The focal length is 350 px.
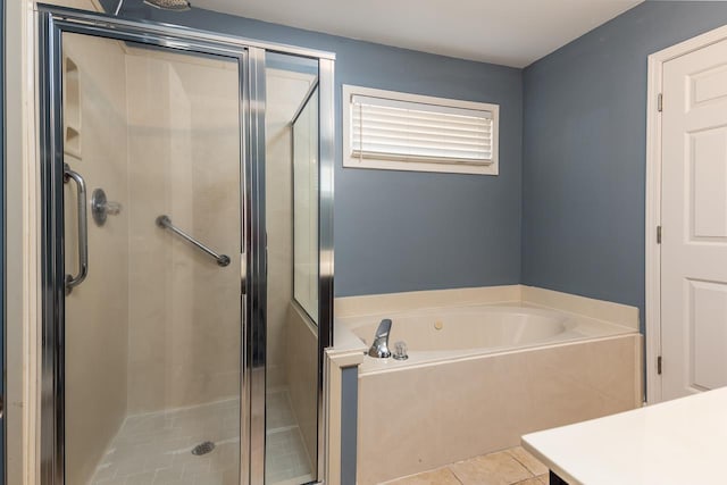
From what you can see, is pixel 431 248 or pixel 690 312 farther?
pixel 431 248

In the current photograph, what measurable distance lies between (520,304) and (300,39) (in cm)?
248

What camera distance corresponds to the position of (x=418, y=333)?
244 cm

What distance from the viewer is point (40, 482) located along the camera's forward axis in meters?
1.15

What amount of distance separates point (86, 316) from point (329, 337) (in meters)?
1.01

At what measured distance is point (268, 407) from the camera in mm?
1503

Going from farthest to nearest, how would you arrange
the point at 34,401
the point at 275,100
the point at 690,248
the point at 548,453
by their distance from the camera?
the point at 690,248, the point at 275,100, the point at 34,401, the point at 548,453

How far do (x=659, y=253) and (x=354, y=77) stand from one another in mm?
2075

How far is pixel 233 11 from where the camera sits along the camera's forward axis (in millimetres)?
2086

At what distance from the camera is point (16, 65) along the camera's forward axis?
1.02 m

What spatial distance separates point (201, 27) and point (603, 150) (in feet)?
8.34

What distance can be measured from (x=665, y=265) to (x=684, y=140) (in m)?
0.65

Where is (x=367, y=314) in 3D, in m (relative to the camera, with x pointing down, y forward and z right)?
(0.49, 2.45, 0.03)

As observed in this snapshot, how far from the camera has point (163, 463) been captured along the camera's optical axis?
1632 mm

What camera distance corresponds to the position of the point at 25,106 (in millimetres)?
1060

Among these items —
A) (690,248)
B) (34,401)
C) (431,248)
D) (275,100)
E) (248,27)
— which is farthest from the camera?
(431,248)

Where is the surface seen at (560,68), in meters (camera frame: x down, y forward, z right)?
(-1.22, 2.48, 1.38)

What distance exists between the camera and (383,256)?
98.9 inches

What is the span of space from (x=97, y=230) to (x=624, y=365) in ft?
9.09

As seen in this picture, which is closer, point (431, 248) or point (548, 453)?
point (548, 453)

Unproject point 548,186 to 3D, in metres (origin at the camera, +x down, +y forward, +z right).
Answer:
(-0.41, 2.61, 1.36)

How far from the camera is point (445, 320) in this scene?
249 cm

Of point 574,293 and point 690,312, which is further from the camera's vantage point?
point 574,293
